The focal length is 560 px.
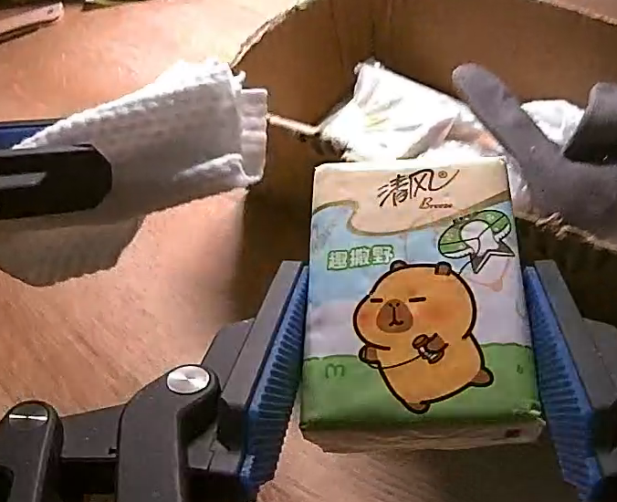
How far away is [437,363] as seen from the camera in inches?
4.05

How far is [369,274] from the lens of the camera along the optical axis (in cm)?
11.5

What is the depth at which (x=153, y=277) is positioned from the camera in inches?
9.74

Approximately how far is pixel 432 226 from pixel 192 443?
66mm

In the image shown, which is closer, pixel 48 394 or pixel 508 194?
pixel 508 194

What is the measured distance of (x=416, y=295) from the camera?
11.0 cm

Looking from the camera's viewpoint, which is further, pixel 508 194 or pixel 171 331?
pixel 171 331

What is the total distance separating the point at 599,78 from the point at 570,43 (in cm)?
2.2

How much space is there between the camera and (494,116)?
0.631 feet

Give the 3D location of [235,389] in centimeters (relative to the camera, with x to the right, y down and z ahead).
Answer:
(-1.2, 2.2, 8.8)

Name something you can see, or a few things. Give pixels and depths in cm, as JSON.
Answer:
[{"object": "tissue pack", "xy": [415, 296], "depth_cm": 11.0}, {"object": "grey glove", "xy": [608, 141], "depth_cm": 17.9}]

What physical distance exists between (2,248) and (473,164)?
136mm

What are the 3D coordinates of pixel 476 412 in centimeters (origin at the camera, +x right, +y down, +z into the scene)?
(3.0, 3.1, 9.9)

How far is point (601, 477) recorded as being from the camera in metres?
0.067

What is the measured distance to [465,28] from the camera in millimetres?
262

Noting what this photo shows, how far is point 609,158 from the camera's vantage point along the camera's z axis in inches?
7.10

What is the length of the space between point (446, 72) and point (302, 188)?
4.62 inches

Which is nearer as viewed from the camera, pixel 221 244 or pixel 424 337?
pixel 424 337
